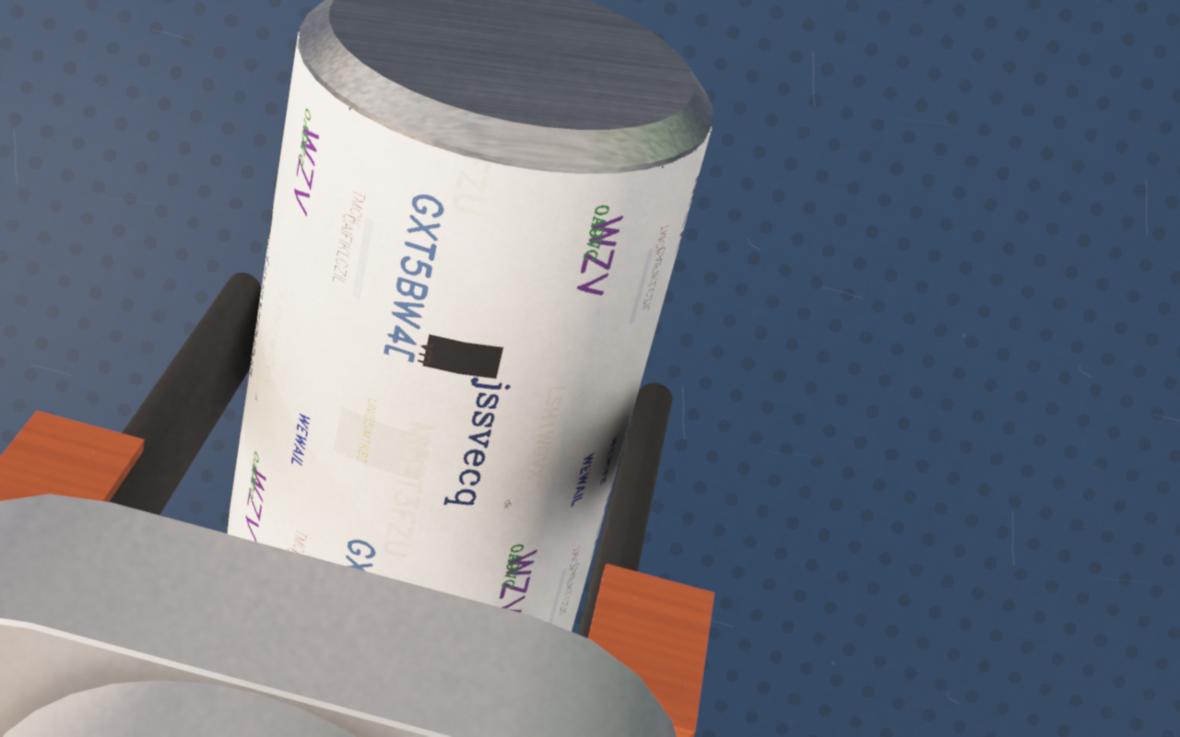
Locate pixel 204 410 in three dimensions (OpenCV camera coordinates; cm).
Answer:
(-6.1, 0.7, 28.6)

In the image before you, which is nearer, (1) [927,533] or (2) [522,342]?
(2) [522,342]

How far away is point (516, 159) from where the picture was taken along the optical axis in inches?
10.03

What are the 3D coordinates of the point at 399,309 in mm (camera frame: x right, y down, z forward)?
(-28, -9, 269)

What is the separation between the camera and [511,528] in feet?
0.961

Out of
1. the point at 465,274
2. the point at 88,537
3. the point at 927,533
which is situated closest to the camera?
the point at 88,537

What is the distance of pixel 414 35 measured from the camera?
0.275 m

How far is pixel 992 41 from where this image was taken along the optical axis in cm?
119.6

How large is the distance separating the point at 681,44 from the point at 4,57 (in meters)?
0.451

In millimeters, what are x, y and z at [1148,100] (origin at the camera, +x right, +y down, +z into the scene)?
(372, -178, 1198)

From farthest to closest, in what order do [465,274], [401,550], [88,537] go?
[401,550], [465,274], [88,537]

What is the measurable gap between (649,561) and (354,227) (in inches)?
38.13

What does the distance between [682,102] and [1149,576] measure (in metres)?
1.029

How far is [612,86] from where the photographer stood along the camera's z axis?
0.902 feet

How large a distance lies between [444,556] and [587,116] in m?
0.077

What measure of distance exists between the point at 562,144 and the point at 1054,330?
3.290ft

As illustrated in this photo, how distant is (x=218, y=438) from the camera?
3.986 feet

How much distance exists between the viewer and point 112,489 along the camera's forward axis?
24.6cm

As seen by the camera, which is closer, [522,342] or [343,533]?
[522,342]

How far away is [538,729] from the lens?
200 millimetres

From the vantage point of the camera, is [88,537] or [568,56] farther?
[568,56]

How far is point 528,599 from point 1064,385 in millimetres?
964

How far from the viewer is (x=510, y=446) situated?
28.3 centimetres
